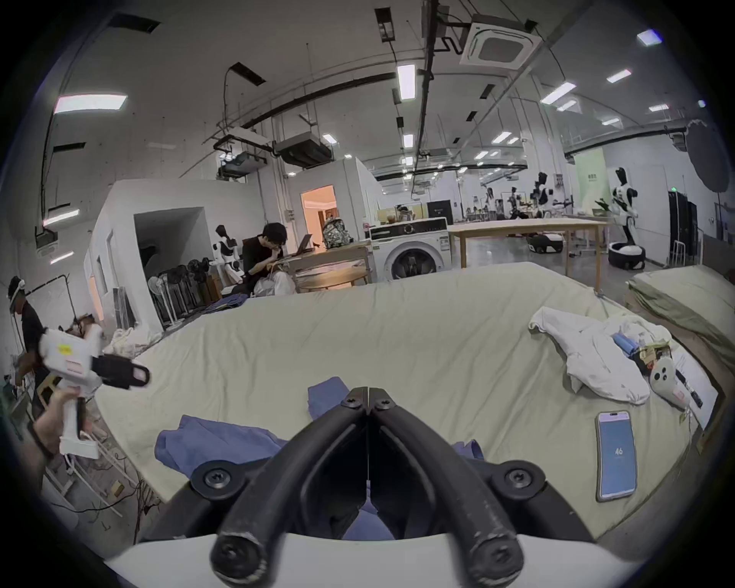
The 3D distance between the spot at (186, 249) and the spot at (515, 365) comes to 22 feet.
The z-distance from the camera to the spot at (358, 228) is 21 feet.
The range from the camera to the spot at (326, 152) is 18 feet.
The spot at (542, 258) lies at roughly 10 feet from the camera.
